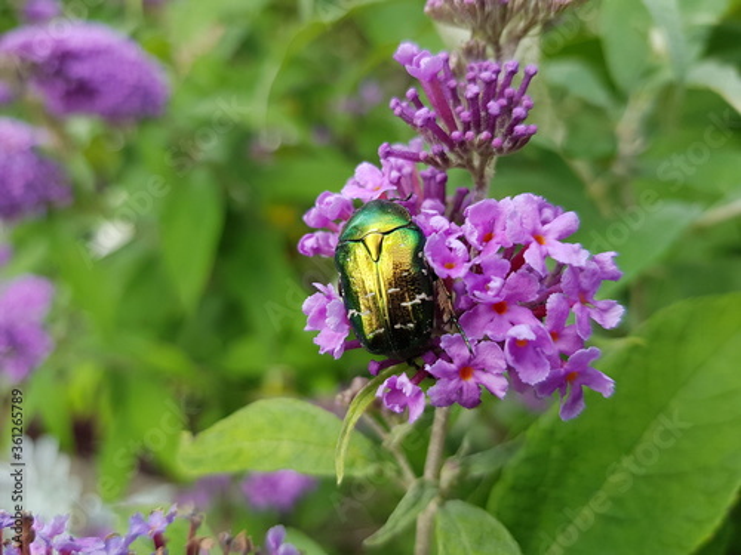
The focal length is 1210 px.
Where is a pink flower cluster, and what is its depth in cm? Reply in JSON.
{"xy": [486, 293], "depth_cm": 13.0}
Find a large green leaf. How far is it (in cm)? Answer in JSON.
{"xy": [274, 441], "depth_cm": 15.4}
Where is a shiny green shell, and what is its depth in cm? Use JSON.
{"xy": [386, 280], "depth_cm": 13.6}
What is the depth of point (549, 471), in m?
0.16
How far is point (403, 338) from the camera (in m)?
0.13
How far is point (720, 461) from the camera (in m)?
0.15
